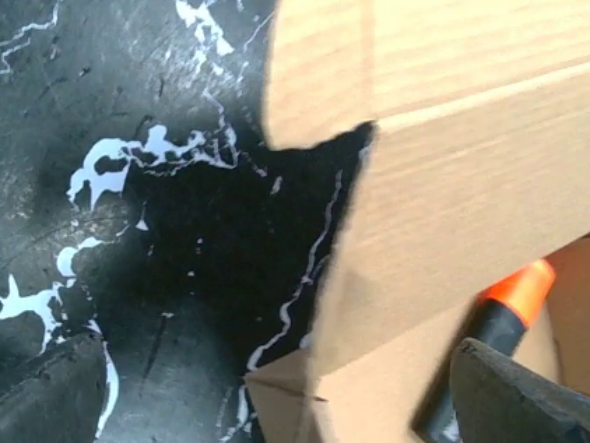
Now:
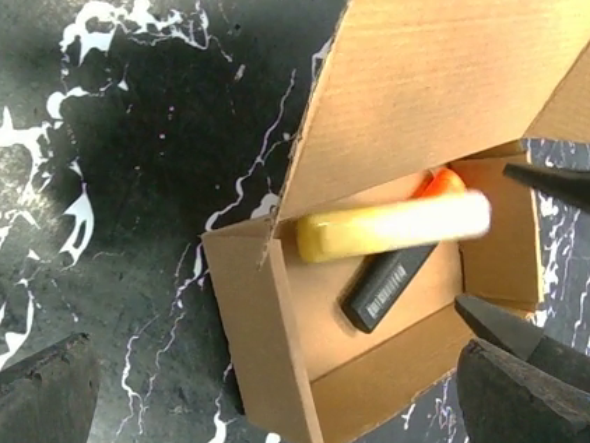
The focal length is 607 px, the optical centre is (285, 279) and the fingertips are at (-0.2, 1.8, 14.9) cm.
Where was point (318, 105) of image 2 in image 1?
[352, 259]
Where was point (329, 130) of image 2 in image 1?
[372, 279]
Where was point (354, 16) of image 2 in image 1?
[381, 160]
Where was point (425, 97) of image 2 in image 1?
[490, 214]
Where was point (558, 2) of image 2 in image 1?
out of view
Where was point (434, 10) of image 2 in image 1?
[487, 127]
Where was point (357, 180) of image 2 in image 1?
[416, 314]
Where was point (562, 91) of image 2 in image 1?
out of view
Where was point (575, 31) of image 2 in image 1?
out of view
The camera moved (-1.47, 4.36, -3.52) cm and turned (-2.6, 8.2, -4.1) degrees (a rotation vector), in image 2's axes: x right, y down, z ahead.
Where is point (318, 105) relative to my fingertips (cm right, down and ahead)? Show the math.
Match in image 1: (352, 259)
Lens distortion: small
With the camera's turn undone = (352, 259) rotated by (2.6, -8.2, 4.1) degrees = (267, 233)
Disparity in y = 233 − 105 = 128 px
Pixels from centre = 233 − 279 = -46 px
Depth = (focal length × move down − pixels from centre × move ahead) ÷ disparity = (607 × 4.36 − (-46) × (-3.52)) ÷ 128 = (2646.52 − 161.92) ÷ 128 = 2484.6 ÷ 128 = 19.4 cm
Right of the camera = (x − centre x) × depth ÷ focal length = (318 − 285) × 19.4 ÷ 607 = 1.1 cm
Down from the camera = (y − centre y) × depth ÷ focal length = (105 − 279) × 19.4 ÷ 607 = -5.6 cm
From the fingertips = (right, down, depth) − fingertips = (1.1, -5.6, 19.4) − (-0.2, 1.8, 14.9) = (1.3, -7.4, 4.5) cm
If I closed now, would that point be between the fingertips? no
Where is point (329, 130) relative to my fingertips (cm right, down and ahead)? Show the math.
Match in image 1: (372, 279)
Lens distortion: small
With the camera's turn undone = (372, 279) rotated by (2.6, -8.2, 4.1) degrees = (285, 255)
Disparity in y = 255 − 130 = 125 px
Pixels from centre = 255 − 279 = -24 px
Depth = (focal length × move down − pixels from centre × move ahead) ÷ disparity = (607 × 4.36 − (-24) × (-3.52)) ÷ 125 = (2646.52 − 84.48) ÷ 125 = 2562.04 ÷ 125 = 20.5 cm
Right of the camera = (x − centre x) × depth ÷ focal length = (329 − 285) × 20.5 ÷ 607 = 1.5 cm
Down from the camera = (y − centre y) × depth ÷ focal length = (130 − 279) × 20.5 ÷ 607 = -5.0 cm
From the fingertips = (right, down, depth) − fingertips = (1.5, -5.0, 20.5) − (-0.2, 1.8, 14.9) = (1.7, -6.8, 5.6) cm
If I closed now, would that point be between the fingertips? no
